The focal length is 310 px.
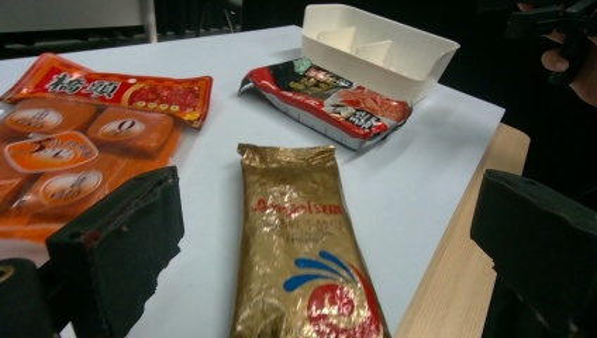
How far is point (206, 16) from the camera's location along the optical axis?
95.57 inches

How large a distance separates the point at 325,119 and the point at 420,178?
122mm

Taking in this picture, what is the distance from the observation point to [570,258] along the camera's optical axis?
0.061 m

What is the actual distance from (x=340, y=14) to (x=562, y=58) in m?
0.358

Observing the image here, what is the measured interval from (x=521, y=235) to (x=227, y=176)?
23.4 cm

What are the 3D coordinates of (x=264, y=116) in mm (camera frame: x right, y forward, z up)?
(-42, 373, 65)

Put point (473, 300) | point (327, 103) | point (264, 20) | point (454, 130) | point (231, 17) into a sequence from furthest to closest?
point (231, 17) → point (264, 20) → point (454, 130) → point (327, 103) → point (473, 300)

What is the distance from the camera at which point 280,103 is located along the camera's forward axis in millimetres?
377

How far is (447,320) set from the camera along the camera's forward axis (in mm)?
211

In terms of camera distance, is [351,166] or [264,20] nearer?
[351,166]

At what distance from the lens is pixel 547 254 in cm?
6.6

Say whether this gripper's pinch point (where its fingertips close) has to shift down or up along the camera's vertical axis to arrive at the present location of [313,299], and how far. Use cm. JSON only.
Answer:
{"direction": "down", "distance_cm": 6.6}

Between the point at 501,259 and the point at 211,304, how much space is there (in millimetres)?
158

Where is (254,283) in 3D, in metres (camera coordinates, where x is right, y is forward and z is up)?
(-0.026, 0.177, -0.066)

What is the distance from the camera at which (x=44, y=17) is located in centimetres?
136.2

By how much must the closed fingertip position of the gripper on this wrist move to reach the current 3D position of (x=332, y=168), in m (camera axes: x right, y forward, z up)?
(0.021, 0.160, 0.008)

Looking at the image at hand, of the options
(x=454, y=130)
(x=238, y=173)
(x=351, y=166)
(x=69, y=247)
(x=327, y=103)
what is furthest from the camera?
(x=454, y=130)

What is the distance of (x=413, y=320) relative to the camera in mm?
206

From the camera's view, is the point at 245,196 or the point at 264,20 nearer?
the point at 245,196

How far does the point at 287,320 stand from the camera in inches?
6.35

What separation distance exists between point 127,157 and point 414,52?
490mm

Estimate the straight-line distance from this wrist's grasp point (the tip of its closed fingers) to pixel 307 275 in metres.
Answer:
0.089

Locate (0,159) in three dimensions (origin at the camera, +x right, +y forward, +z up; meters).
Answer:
(-0.206, 0.210, 0.007)

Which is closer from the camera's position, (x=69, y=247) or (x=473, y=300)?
(x=69, y=247)

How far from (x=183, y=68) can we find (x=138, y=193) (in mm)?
416

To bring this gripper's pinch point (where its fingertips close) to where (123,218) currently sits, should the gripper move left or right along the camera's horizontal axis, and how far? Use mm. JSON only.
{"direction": "left", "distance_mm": 46}

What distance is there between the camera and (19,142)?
22.8cm
